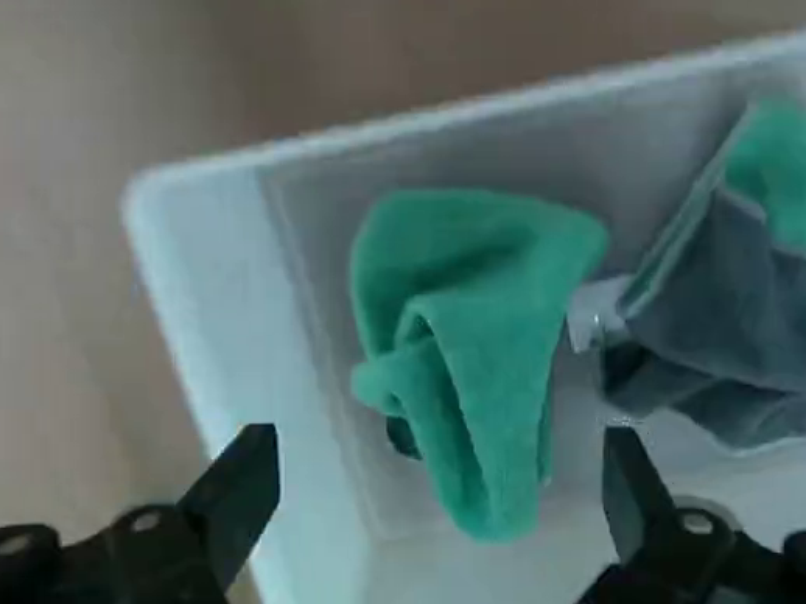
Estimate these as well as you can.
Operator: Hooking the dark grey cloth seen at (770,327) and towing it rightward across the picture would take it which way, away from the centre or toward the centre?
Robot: away from the centre
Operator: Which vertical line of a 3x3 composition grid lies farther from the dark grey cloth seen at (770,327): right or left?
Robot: left
